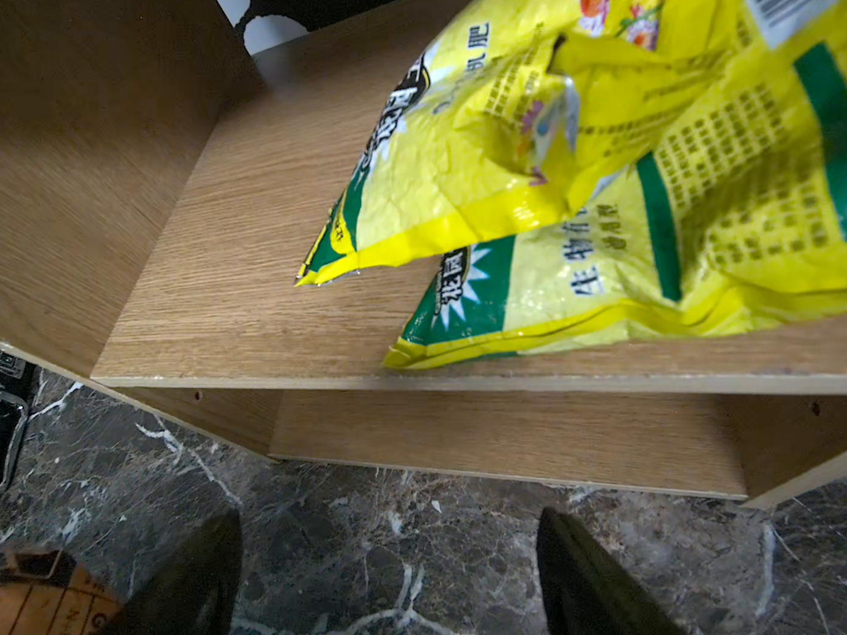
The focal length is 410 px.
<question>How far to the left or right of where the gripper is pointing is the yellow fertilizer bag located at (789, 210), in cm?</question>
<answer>7.6 centimeters to the right</answer>
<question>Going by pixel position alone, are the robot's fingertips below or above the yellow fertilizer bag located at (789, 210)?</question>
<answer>below</answer>
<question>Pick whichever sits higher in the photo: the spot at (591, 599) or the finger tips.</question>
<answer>the finger tips</answer>
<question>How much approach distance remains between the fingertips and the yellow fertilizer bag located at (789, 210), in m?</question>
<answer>0.013 meters</answer>
